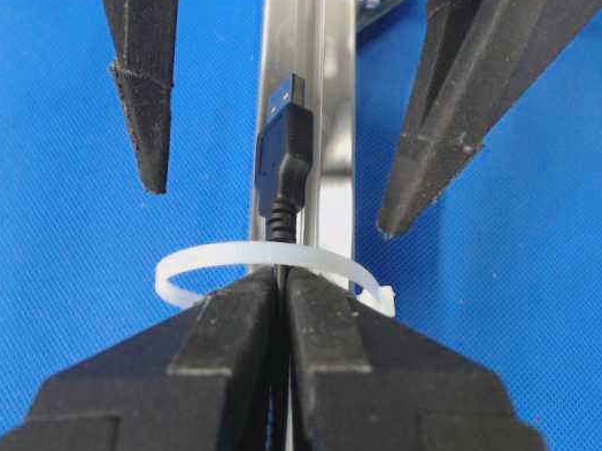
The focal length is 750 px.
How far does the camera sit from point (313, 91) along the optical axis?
0.233 m

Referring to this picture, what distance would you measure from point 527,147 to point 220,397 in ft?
0.698

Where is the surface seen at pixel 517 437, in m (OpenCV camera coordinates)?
(0.020, 0.020, 0.070)

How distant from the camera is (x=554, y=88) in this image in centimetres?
27.5

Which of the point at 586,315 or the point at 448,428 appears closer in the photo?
the point at 448,428

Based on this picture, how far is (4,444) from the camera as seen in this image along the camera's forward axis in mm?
66

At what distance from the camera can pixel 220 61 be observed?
268 mm

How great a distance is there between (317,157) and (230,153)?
0.135 feet

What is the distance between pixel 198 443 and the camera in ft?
0.221

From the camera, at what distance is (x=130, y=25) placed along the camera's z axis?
0.122 meters

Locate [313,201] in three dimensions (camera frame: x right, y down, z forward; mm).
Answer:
(3, -7, 216)

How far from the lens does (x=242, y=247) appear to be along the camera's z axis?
0.486ft

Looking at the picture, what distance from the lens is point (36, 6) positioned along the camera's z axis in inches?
10.73

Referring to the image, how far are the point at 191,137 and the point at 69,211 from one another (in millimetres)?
47

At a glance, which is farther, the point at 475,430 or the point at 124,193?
the point at 124,193

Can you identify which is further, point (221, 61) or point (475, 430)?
point (221, 61)

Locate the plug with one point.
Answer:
(280, 141)

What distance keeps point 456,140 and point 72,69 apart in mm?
174
